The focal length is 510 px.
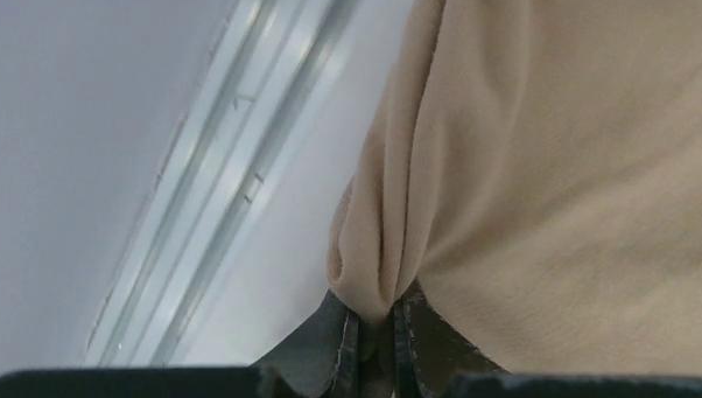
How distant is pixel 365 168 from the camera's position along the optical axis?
0.138 m

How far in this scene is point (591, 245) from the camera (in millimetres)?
155

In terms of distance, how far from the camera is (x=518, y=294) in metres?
0.157

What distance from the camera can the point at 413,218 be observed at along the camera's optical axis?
0.447 ft

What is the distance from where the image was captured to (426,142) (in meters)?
0.138

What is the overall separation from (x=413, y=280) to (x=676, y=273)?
9.1 centimetres

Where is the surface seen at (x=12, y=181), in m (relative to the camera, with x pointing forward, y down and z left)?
(0.248, -0.008, 0.156)

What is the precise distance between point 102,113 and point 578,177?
0.200 meters

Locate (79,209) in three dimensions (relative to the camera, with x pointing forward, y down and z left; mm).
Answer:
(254, 5, 130)

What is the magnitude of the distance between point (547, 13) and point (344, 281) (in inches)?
3.84

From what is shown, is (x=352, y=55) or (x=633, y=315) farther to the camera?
(x=352, y=55)

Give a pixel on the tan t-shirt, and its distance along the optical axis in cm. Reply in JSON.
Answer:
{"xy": [647, 166], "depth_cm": 15.1}

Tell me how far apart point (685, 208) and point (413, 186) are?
0.088m

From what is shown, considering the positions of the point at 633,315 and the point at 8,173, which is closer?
the point at 633,315

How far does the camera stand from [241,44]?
0.218 metres

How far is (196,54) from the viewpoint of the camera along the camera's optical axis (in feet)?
0.726

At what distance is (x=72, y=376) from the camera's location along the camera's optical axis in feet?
0.123

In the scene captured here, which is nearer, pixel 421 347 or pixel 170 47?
pixel 421 347
